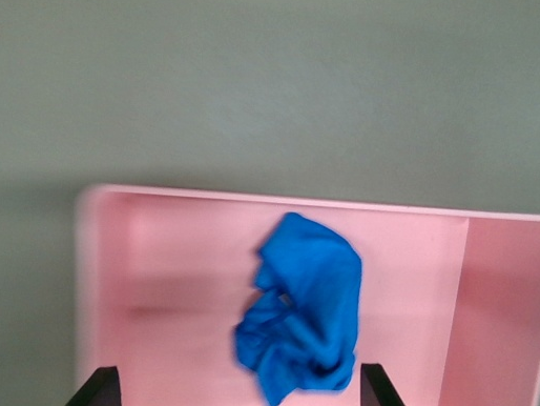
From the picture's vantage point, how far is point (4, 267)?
1.059 ft

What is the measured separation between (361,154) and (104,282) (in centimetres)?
22.7

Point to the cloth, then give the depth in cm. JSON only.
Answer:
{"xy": [302, 306], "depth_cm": 33.4}

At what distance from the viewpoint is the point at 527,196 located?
1.243 ft

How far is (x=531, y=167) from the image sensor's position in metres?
0.375

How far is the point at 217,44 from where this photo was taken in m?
0.324

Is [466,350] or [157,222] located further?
[466,350]

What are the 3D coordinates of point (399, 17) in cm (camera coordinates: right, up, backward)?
(10.7, 15.2, -34.1)

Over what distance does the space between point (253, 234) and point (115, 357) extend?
5.67 inches

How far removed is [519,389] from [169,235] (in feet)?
0.990

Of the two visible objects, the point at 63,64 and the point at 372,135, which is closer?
the point at 63,64

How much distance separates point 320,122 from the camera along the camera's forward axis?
0.343m

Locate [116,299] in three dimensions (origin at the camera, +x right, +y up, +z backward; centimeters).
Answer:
(-11.4, -7.1, -29.6)

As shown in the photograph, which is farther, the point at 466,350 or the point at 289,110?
the point at 466,350

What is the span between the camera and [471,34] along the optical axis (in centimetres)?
35.2

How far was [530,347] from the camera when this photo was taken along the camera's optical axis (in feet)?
0.979

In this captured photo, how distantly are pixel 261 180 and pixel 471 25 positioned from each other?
0.221 meters

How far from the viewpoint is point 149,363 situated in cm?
34.8
